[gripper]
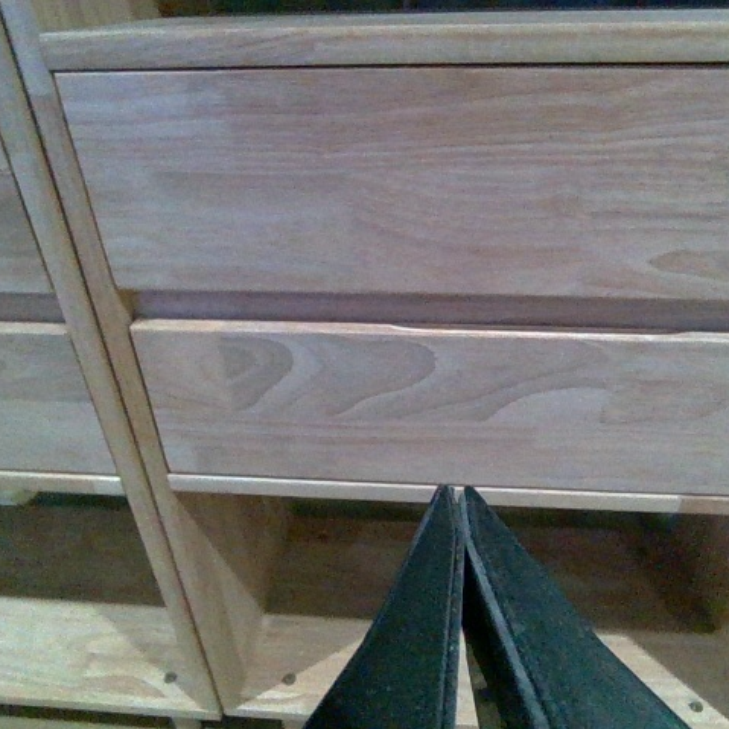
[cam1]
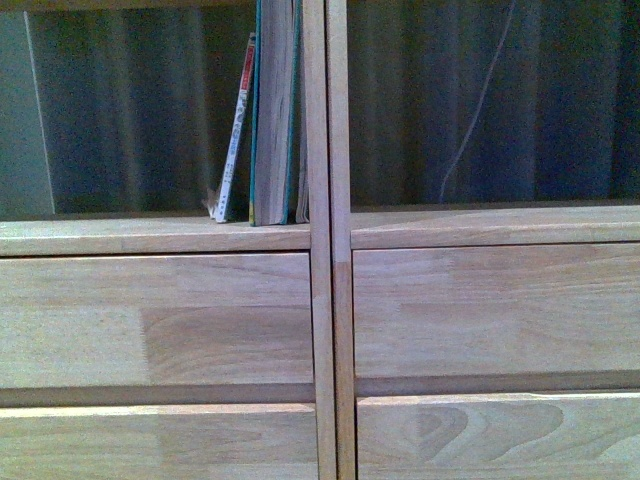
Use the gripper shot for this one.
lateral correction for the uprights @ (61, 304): left
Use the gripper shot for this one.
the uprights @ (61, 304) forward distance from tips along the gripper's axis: 29.1 cm
